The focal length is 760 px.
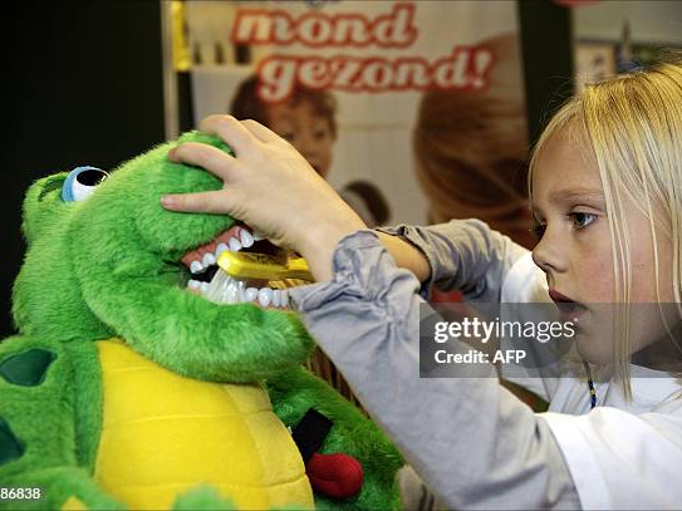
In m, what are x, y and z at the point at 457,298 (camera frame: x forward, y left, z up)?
(1.39, -0.21, -0.08)

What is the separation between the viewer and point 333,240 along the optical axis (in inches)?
21.0

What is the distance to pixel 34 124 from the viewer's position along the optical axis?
1.84 metres

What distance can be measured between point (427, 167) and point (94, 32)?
40.4 inches

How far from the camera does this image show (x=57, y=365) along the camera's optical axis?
20.8 inches

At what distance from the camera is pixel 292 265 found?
615mm

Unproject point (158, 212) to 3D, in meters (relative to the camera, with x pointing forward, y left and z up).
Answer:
(0.53, 0.13, 0.03)

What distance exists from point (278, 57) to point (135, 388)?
183 centimetres

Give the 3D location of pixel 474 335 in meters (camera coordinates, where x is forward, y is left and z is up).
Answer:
(0.79, -0.14, -0.08)

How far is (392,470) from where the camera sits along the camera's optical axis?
684mm

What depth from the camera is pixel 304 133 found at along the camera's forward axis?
225 cm

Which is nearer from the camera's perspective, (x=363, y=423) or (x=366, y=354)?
(x=366, y=354)

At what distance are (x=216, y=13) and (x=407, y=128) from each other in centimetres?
66

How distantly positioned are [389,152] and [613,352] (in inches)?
65.8

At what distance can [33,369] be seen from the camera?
1.73ft

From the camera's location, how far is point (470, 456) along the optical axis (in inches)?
19.9

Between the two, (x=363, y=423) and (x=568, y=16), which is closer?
(x=363, y=423)

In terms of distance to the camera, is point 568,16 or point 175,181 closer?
point 175,181

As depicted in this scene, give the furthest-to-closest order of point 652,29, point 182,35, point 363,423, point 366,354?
point 652,29 > point 182,35 > point 363,423 > point 366,354

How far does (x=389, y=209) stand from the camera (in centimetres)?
231

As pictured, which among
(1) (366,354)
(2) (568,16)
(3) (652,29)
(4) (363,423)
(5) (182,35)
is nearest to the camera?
(1) (366,354)

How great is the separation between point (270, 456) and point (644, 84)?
1.60 feet

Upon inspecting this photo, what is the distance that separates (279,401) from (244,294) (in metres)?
0.13
